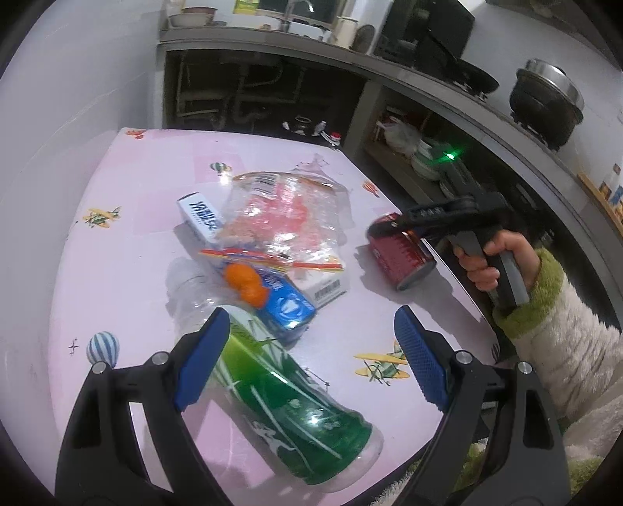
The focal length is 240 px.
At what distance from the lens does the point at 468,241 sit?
24.5 cm

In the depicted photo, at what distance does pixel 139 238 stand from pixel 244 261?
0.560 ft

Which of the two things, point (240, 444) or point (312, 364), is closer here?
point (240, 444)

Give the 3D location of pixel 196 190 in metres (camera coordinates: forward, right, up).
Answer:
(0.337, -0.184, 0.090)

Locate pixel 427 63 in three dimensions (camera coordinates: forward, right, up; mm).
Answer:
(784, 537, 872)

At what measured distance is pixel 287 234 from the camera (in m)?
0.23

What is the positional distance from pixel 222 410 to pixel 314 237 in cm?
18.4

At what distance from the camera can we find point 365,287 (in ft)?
0.98

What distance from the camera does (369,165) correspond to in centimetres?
123.6

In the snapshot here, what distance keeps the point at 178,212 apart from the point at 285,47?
1.01 meters

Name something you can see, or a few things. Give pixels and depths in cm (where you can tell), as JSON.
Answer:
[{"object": "can", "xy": [401, 249], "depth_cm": 28.2}, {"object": "green-labelled plastic bottle", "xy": [296, 397], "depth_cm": 13.3}, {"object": "white box", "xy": [199, 218], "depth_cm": 23.9}, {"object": "clear plastic bag", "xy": [284, 218]}]

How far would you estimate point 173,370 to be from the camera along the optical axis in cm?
6.6

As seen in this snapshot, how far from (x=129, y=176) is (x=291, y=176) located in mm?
302

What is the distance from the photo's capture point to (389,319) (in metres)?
0.28

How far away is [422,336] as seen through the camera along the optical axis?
87 mm

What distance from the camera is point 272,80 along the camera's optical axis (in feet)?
3.83

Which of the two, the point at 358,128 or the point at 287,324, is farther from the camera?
the point at 358,128

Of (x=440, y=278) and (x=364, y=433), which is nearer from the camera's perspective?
(x=364, y=433)
